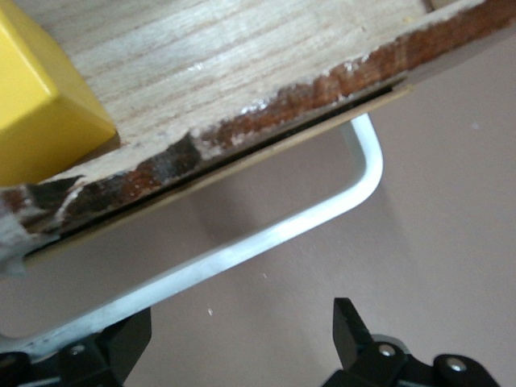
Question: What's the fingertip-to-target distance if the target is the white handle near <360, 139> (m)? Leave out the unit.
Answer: 0.107

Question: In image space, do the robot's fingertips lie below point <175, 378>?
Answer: no

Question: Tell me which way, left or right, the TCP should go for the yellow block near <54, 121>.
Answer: left

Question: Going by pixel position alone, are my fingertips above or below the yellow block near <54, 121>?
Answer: below

